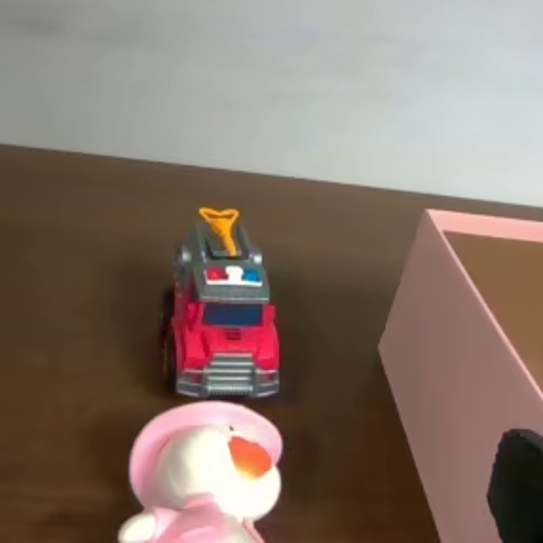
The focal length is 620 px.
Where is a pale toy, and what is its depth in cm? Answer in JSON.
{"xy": [209, 445], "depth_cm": 25.2}
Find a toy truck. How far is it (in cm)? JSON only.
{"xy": [217, 316], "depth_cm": 31.6}
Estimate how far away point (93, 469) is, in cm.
29.6
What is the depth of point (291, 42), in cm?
56.8
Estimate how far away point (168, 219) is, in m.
0.527
